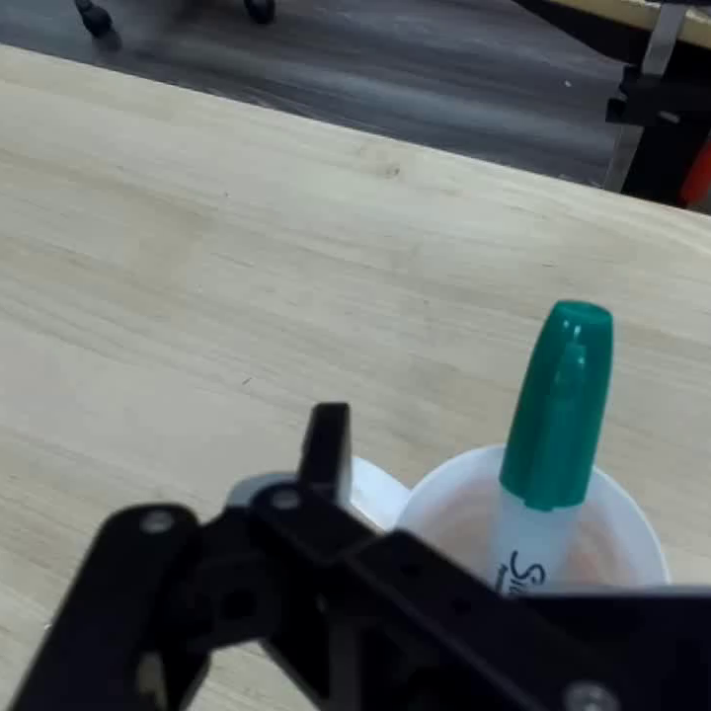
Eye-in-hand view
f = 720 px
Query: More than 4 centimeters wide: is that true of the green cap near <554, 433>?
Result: No.
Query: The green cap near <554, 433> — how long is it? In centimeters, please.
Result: Roughly 5.1 centimeters.
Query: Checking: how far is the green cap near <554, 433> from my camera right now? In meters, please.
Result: Roughly 0.168 meters.
